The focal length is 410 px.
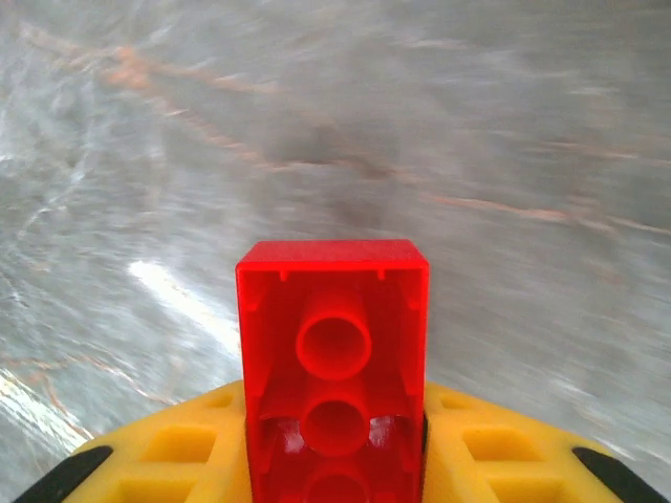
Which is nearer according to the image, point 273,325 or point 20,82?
point 273,325

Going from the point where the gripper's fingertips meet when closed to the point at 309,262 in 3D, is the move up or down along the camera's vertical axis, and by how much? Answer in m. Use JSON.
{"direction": "up", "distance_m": 0.033}

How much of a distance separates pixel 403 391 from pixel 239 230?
61mm

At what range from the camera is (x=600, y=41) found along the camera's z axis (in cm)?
10.3

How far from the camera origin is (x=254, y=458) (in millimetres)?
71

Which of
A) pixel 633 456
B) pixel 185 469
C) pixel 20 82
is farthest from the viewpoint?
pixel 633 456

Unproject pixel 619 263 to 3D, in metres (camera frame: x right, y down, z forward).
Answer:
(0.078, 0.004, 0.114)

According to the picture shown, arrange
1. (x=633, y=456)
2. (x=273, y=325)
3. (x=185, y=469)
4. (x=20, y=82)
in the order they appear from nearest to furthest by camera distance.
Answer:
(x=185, y=469) < (x=273, y=325) < (x=20, y=82) < (x=633, y=456)

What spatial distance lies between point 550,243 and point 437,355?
4.5cm

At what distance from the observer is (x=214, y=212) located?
0.110m

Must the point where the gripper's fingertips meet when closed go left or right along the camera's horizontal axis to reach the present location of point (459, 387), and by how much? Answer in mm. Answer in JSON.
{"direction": "right", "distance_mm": 35}

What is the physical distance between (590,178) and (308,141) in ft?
0.250

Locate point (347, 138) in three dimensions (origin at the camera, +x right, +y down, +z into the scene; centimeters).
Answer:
(0.2, -2.8, 10.7)

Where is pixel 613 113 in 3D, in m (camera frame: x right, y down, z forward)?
(0.072, -0.035, 0.106)

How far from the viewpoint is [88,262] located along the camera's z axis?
113 millimetres

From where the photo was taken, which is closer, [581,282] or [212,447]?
[212,447]

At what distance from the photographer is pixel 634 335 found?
0.388ft

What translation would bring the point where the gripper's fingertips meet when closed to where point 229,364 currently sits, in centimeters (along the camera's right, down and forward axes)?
(-3.3, -0.1, 2.6)

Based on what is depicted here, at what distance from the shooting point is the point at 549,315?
0.383 feet

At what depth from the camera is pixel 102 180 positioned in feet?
0.356

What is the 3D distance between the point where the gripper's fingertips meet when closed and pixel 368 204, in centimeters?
5.0

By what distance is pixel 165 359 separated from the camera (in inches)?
4.67

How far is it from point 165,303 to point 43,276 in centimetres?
3.4

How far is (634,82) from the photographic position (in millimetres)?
105

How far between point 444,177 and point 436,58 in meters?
0.030

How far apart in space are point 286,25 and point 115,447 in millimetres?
97
